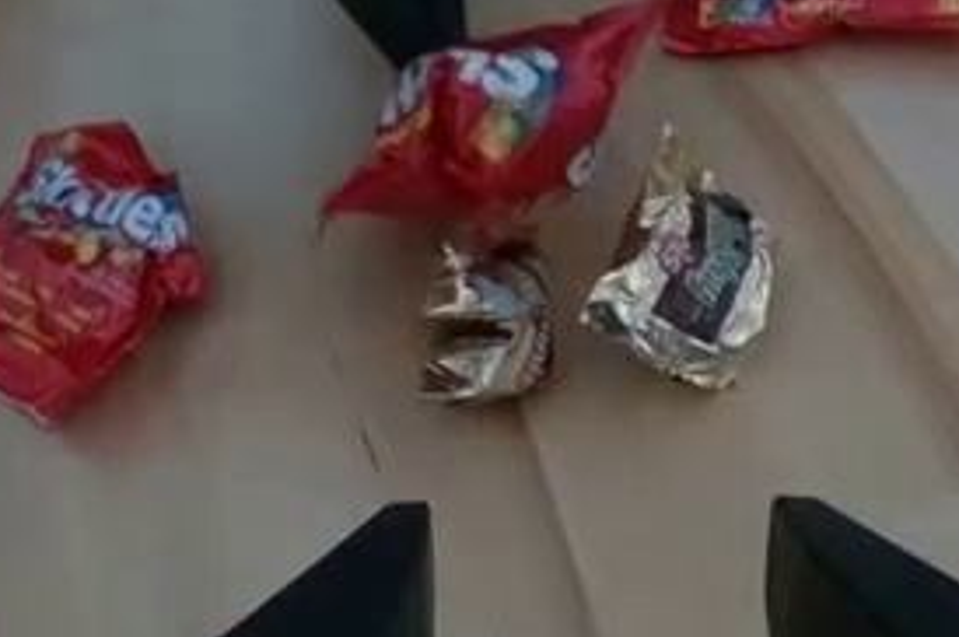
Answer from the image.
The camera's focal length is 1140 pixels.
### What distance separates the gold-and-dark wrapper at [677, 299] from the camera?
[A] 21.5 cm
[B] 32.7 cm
A

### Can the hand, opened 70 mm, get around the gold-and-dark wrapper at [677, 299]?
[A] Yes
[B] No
A

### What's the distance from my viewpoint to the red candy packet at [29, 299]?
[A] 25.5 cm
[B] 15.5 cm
A

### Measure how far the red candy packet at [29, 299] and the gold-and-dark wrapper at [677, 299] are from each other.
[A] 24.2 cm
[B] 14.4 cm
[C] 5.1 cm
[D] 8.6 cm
B

